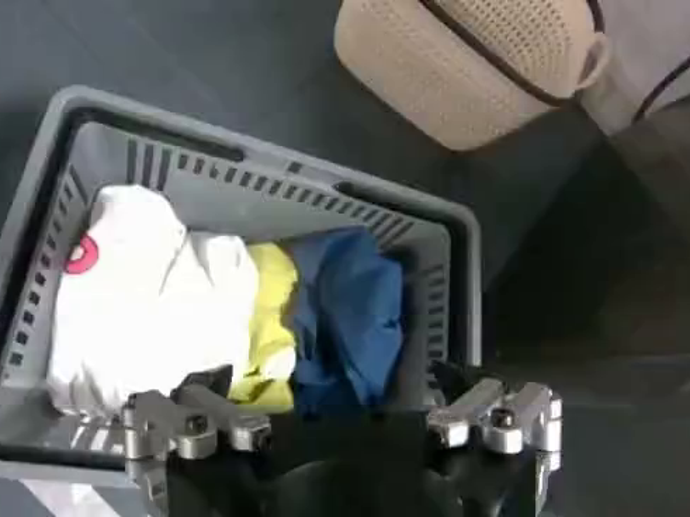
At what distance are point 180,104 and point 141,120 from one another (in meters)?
0.242

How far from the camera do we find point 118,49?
1.946 feet

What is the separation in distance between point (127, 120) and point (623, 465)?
57.4 cm

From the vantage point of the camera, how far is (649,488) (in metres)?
0.468

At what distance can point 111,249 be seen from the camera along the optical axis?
0.409 metres

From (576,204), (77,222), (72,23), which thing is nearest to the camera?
(77,222)

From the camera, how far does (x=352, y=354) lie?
0.475 meters

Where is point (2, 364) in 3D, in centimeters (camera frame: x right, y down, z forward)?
(-23.8, 7.4, 30.4)

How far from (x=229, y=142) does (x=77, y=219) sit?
6.14 inches

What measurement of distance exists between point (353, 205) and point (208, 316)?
18.2 centimetres

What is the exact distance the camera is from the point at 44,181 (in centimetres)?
34.0

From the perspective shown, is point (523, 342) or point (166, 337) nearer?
point (166, 337)

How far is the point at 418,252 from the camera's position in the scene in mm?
529

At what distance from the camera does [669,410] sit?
40.0 centimetres

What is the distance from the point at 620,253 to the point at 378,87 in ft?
1.347

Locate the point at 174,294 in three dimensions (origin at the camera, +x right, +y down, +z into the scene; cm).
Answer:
(-16.5, 3.5, 43.9)

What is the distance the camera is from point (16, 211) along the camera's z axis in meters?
0.317

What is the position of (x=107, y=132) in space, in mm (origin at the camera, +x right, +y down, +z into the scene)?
(-206, -109, 390)

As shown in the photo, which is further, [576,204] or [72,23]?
[576,204]

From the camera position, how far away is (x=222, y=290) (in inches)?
18.23

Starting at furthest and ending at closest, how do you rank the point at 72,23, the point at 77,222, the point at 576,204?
the point at 576,204, the point at 72,23, the point at 77,222

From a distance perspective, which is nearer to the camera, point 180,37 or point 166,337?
point 166,337

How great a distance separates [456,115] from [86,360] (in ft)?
1.880
